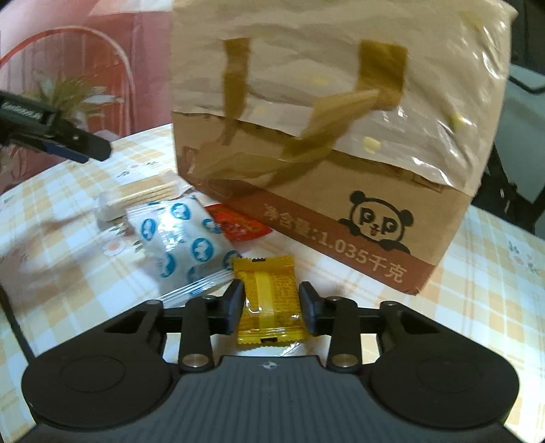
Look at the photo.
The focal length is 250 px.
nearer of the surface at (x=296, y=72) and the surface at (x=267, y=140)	The surface at (x=296, y=72)
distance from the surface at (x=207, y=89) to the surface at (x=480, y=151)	21.4 centimeters
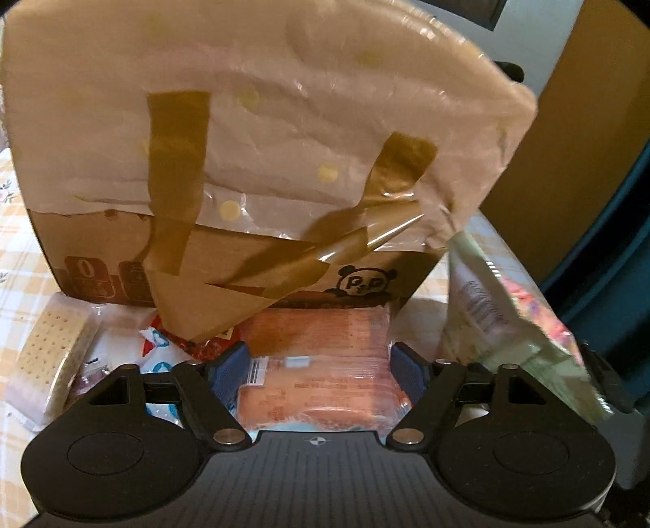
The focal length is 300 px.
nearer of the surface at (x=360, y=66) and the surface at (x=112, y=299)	The surface at (x=360, y=66)
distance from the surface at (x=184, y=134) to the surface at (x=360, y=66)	8.2 centimeters
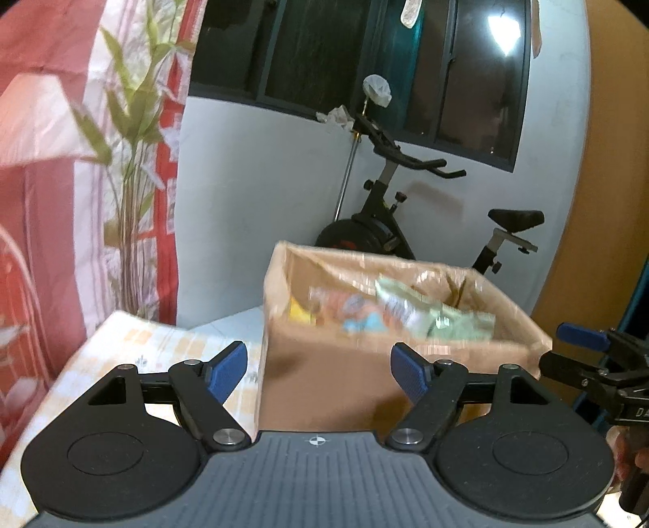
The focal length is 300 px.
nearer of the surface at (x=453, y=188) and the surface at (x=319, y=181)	The surface at (x=453, y=188)
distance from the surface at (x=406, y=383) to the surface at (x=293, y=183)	143.0 centimeters
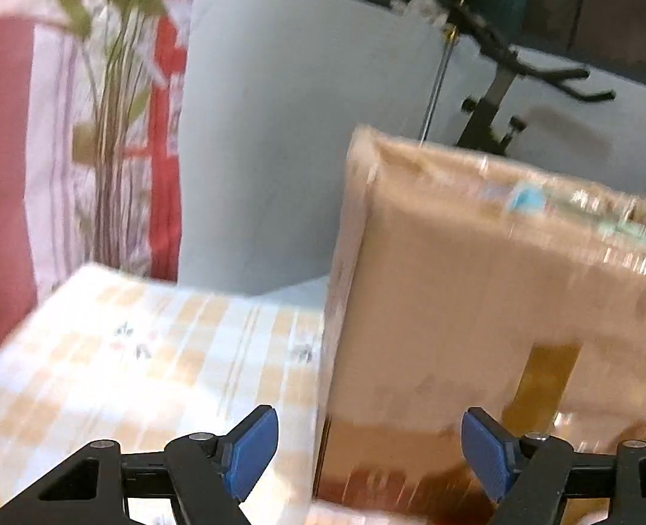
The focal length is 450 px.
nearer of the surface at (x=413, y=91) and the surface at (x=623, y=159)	The surface at (x=623, y=159)
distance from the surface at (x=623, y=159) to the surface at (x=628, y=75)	32.2 centimeters
